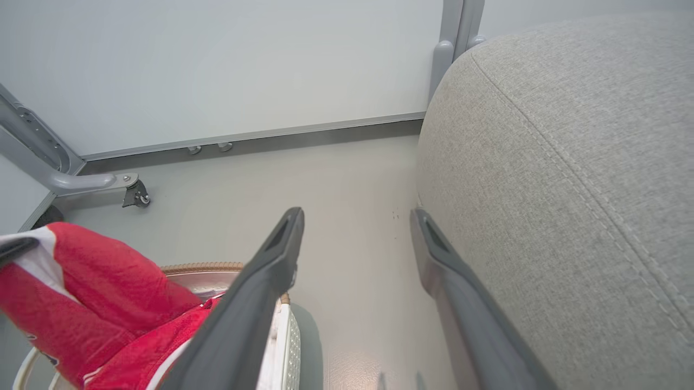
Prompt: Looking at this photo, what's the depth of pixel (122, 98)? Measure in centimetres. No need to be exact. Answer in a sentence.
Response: In this image, the depth of pixel (122, 98) is roughly 61 centimetres.

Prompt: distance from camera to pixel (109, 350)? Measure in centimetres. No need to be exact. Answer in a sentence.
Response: Pixel (109, 350) lies at roughly 24 centimetres from the camera.

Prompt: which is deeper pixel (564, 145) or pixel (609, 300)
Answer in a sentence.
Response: Checking pixel (564, 145) against pixel (609, 300), the farther from the camera turns out to be pixel (564, 145).

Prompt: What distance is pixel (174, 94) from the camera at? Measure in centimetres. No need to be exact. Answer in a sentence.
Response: From the lens, pixel (174, 94) is about 61 centimetres away.

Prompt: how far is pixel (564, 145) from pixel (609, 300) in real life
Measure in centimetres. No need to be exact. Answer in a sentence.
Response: Going straight from pixel (609, 300) to pixel (564, 145) covers 10 centimetres.

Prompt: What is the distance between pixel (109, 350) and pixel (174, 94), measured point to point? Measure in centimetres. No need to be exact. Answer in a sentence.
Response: A string stretched from pixel (109, 350) to pixel (174, 94) would measure 58 centimetres.

